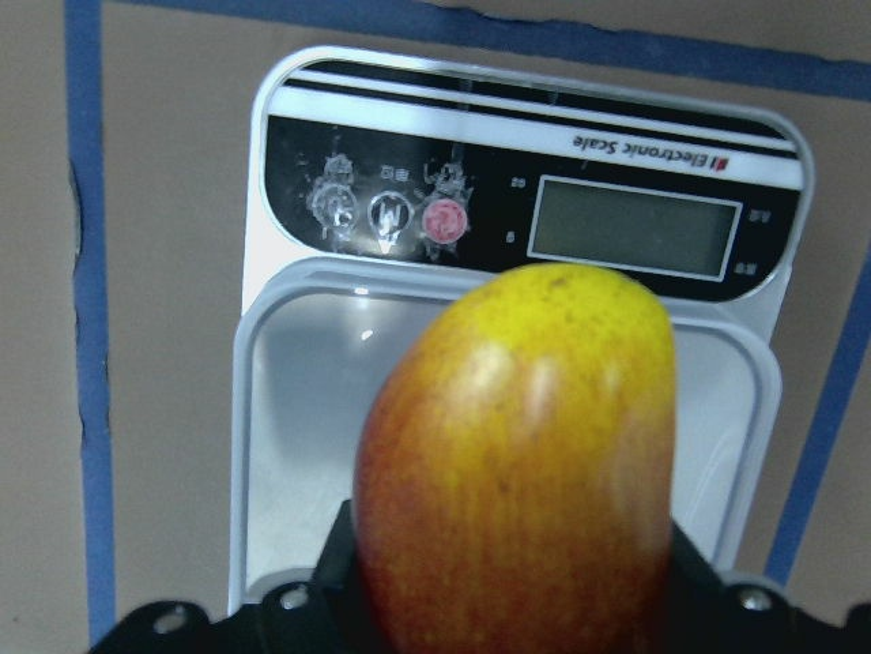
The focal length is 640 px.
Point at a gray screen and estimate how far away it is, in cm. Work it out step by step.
Pixel: (632, 224)
Edge pixels: (535, 215), (731, 242)
Apparent span = sqrt((731 - 535)^2 + (242 - 215)^2) = 198 px
Physical span ≈ 5.6 cm
Distance = focal length * physical span / apparent span = 640 * 5.6 / 198 = 18.1 cm
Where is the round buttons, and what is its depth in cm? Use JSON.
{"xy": [387, 215], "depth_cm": 17.2}
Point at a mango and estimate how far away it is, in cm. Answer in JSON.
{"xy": [526, 450], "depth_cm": 11.1}
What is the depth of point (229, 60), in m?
0.174
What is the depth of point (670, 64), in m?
0.178
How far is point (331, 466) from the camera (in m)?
0.178
